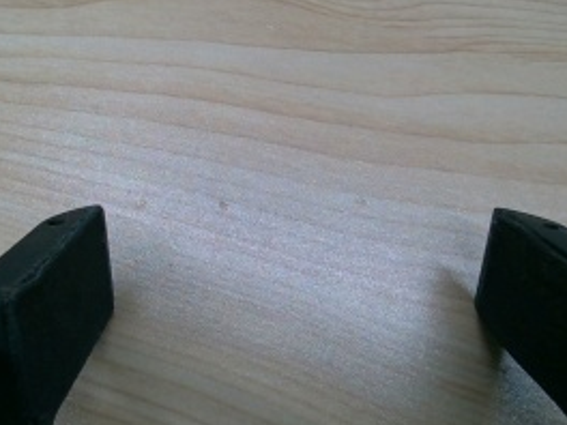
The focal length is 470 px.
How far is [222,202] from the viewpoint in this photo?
11.2 centimetres

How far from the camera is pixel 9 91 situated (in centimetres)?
12.5

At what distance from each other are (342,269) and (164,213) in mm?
44

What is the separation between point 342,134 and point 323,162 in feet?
0.034

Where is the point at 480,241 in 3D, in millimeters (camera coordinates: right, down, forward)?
(46, 7, 111)

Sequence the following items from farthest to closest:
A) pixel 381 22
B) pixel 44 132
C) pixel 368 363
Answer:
pixel 381 22, pixel 44 132, pixel 368 363

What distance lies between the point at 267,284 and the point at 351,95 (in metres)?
0.059

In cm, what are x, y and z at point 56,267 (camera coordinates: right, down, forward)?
(-3.4, 0.8, 6.8)

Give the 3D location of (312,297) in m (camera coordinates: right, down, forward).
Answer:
(0.006, 0.019, 0.102)

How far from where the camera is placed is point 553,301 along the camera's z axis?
0.074 m

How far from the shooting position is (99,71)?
130mm

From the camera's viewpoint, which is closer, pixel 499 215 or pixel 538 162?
pixel 499 215

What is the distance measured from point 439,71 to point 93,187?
100mm

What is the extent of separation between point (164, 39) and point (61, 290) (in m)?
0.093

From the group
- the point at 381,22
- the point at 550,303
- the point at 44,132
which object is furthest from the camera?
the point at 381,22

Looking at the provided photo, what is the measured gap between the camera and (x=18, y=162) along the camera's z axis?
0.375 feet

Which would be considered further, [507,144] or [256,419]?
[507,144]

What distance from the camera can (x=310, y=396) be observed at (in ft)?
0.304

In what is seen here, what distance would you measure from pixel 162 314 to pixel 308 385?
0.111 ft

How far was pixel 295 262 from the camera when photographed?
0.347 feet

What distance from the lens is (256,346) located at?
0.317ft

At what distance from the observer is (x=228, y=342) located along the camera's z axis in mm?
97

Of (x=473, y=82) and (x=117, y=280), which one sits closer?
(x=117, y=280)
